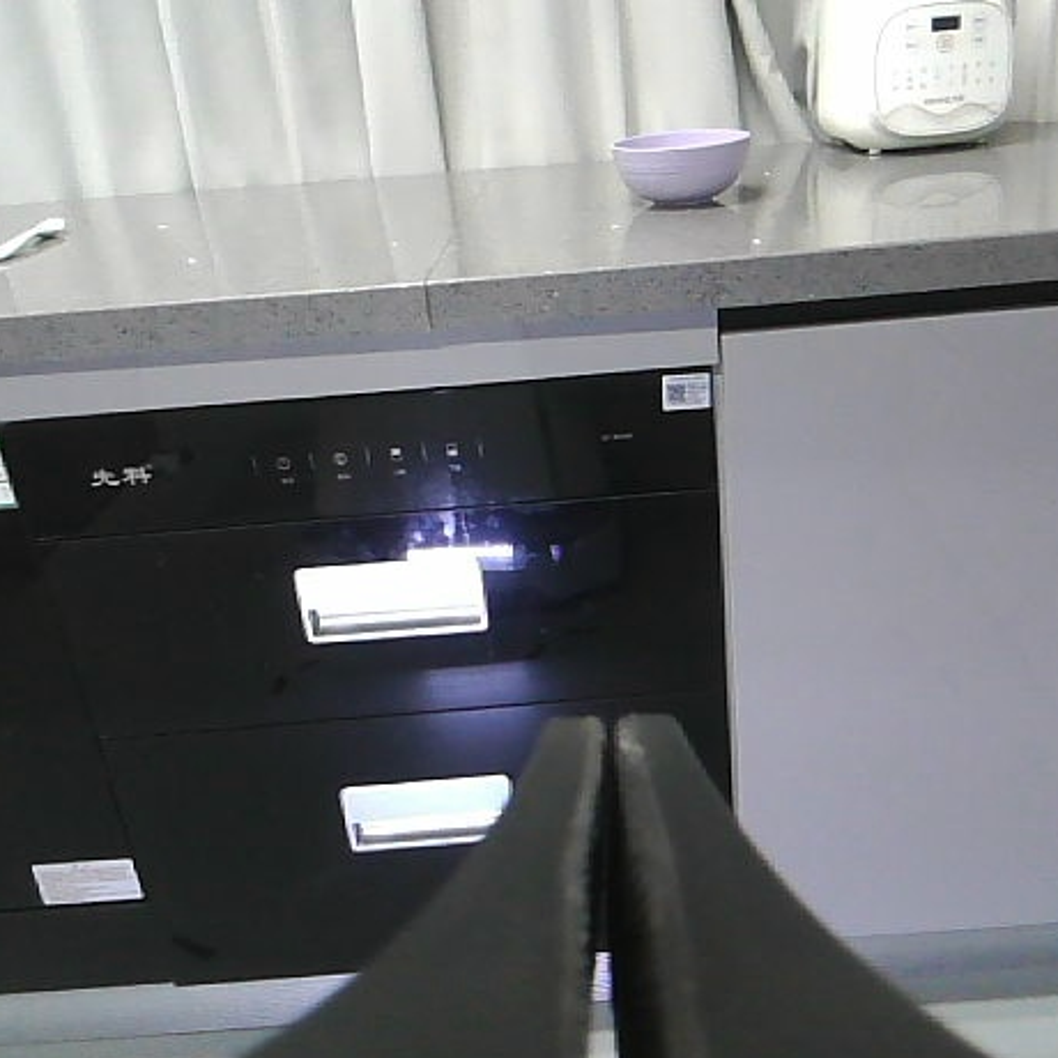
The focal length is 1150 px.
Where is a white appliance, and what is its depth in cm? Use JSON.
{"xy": [907, 74], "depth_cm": 124.5}
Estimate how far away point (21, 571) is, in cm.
101.4
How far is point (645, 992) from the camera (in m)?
0.084
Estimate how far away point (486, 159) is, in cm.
149.3
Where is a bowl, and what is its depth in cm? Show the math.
Position in the image: (668, 166)
Edge pixels: (617, 166), (741, 166)
Apparent size = 741 - 617 = 124 px
True size ≈ 11.7 cm
Depth = focal length · true size / apparent size = 1150 · 11.7 / 124 = 108.5 cm
